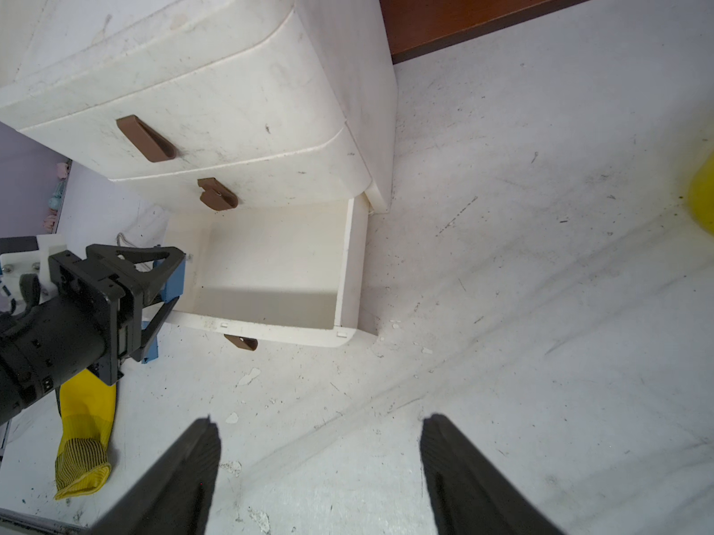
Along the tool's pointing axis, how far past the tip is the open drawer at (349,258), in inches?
7.1 in ahead.
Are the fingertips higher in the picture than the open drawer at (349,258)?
No.
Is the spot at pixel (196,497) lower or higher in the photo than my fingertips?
In the photo, the spot at pixel (196,497) appears lower than the fingertips.
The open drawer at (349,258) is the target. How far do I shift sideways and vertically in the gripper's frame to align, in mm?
Move 28 mm to the right and 30 mm down.
